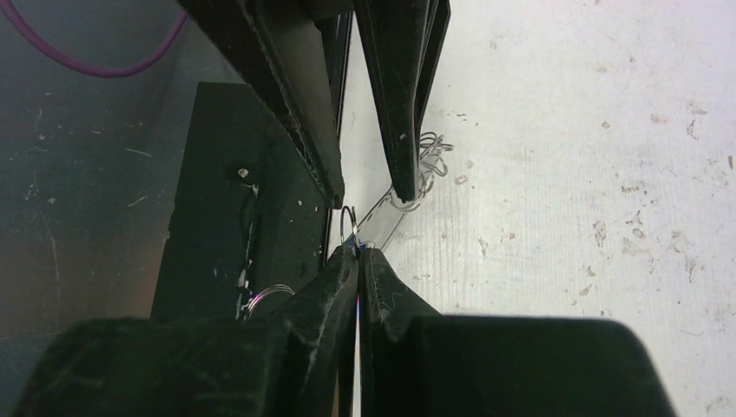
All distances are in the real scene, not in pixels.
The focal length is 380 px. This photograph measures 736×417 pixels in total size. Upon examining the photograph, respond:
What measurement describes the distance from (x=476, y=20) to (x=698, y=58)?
0.21 m

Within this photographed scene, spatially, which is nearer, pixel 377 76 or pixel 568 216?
pixel 377 76

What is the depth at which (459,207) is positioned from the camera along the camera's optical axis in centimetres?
32.1

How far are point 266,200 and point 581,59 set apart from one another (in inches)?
12.71

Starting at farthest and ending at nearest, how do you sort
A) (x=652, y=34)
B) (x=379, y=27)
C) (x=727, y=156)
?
(x=652, y=34) > (x=727, y=156) > (x=379, y=27)

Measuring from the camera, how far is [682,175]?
0.33 metres

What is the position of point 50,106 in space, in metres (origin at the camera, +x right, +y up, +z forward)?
(-0.296, 0.095, 0.350)

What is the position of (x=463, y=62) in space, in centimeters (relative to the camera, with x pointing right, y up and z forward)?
(9.3, 13.9, 35.7)

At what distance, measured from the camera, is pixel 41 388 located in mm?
30

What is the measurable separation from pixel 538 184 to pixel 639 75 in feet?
0.50

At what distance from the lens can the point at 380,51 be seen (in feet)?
0.34

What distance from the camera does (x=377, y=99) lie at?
0.374 ft

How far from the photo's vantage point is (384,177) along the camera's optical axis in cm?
32.9

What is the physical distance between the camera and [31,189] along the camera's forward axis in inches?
12.94

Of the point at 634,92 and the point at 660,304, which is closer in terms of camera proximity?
the point at 660,304

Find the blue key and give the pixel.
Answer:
[356,248]

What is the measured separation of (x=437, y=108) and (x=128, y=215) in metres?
0.29

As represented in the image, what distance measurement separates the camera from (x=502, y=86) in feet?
1.15
